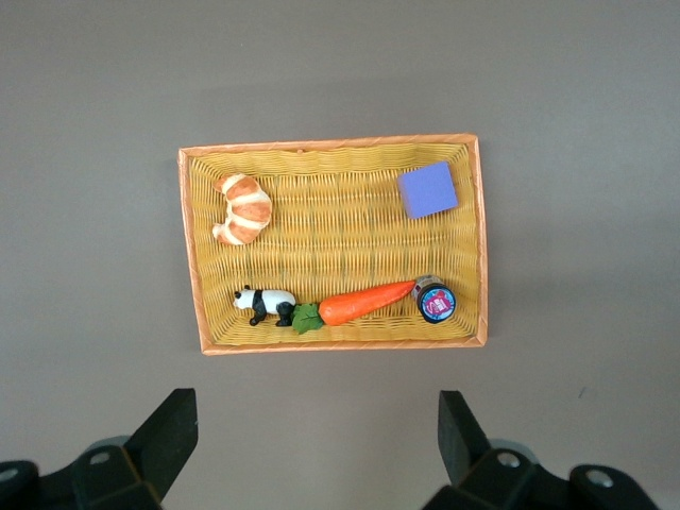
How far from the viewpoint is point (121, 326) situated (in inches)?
24.97

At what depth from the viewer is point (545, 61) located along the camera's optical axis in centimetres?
57.7

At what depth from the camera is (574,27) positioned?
0.572 metres

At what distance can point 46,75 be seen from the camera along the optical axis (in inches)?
23.58

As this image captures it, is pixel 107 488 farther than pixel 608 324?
No

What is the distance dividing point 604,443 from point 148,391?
0.715 meters

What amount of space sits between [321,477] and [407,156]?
51.0 cm

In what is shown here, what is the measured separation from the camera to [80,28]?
0.591m

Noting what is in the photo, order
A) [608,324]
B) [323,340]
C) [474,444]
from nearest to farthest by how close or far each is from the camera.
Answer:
[474,444], [323,340], [608,324]

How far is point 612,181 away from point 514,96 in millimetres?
189

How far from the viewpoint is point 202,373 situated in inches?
25.13

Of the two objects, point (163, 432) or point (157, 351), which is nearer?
point (163, 432)

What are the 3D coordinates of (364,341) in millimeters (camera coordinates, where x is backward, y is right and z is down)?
(-565, 30, 112)

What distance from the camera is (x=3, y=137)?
0.609m

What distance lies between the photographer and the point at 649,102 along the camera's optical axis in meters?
0.579

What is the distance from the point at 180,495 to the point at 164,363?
22.1 centimetres

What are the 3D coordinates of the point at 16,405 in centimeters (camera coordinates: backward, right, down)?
(-65.1, -52.1, 23.2)
